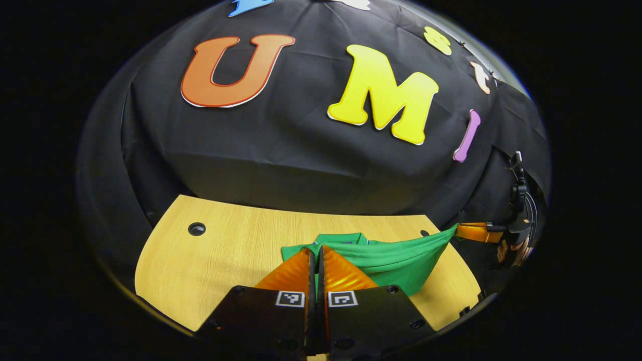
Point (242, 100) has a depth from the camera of 28.3 cm.
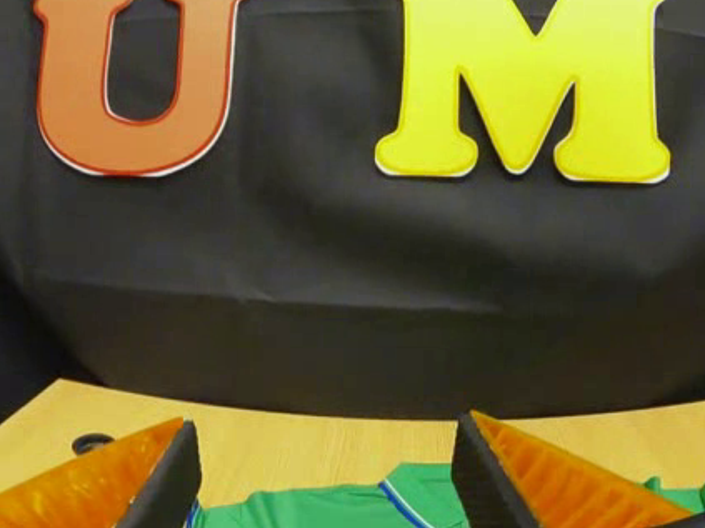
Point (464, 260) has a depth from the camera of 57.6 cm.
